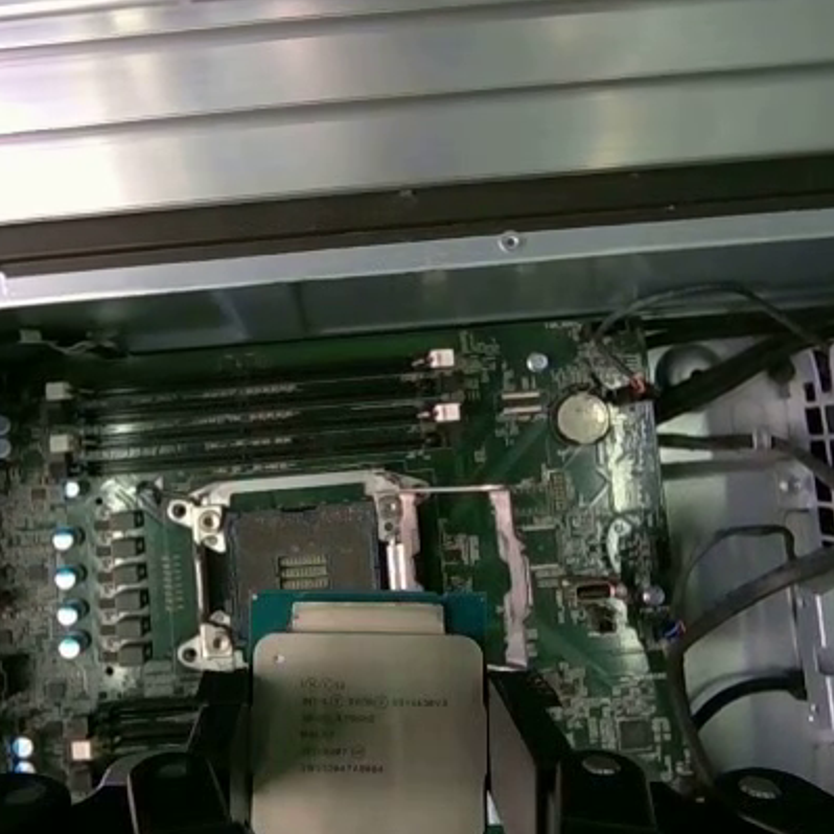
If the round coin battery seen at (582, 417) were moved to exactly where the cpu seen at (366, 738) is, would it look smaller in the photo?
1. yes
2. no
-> 2
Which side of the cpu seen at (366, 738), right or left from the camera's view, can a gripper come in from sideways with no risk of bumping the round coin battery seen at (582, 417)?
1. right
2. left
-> 2
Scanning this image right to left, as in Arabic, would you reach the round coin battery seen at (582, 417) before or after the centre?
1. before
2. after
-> 1
